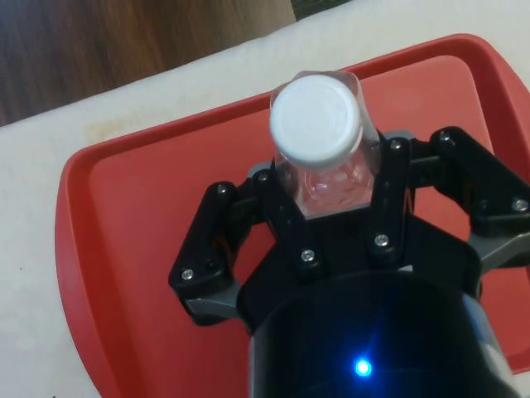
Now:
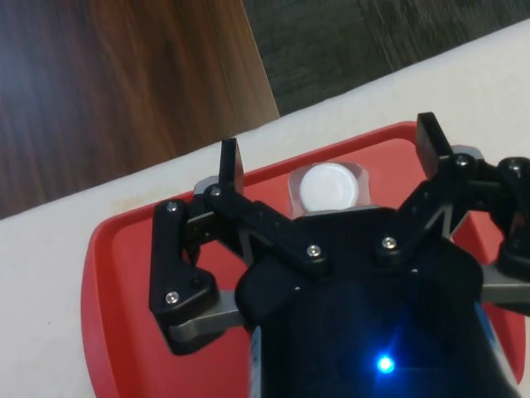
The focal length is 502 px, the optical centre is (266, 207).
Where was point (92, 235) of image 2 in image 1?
[64, 169]
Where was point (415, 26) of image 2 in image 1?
out of view
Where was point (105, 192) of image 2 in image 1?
[77, 114]
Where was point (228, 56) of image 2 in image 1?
out of view
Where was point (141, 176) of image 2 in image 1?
[120, 94]
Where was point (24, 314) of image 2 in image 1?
out of view
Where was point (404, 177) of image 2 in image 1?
[451, 107]
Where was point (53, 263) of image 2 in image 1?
[20, 198]
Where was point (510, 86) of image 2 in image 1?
out of view
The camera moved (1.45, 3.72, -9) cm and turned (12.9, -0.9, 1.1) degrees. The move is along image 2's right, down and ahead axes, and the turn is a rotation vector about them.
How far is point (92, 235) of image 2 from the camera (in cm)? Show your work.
In image 1: (64, 169)
Lens distortion: small
Corrected for the turn = (64, 169) rotated by (-12.9, 0.9, -1.1) degrees = (72, 286)
Shift in y = 286 - 235 = 51 px
Pixels from centre = 286 - 207 = 79 px
Depth = (focal length * move down - pixels from centre * move ahead) / shift = (502 * 3.72 - 79 * (-9)) / 51 = (1867.44 - (-711)) / 51 = 2578.44 / 51 = 50.6 cm
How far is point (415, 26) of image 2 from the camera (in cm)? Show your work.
In image 1: out of view, so can't triangulate
Depth ~ 121.6 cm
